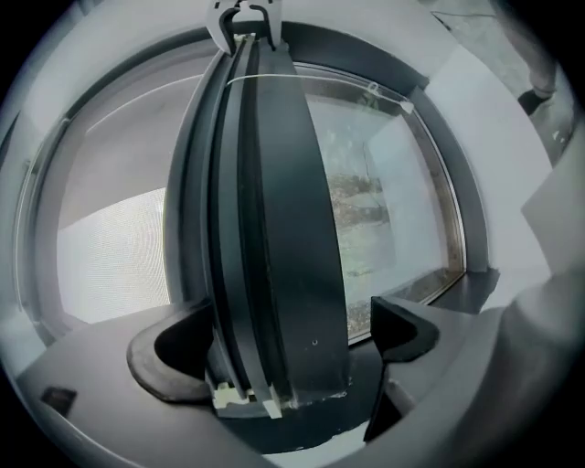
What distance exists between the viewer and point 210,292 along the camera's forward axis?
87 mm
